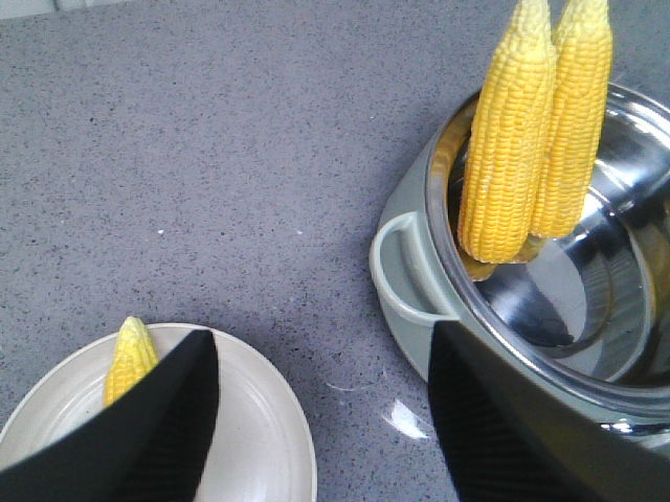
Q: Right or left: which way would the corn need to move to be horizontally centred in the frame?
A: left
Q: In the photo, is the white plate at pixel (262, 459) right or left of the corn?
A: left
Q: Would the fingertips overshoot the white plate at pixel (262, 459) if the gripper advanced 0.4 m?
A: Yes
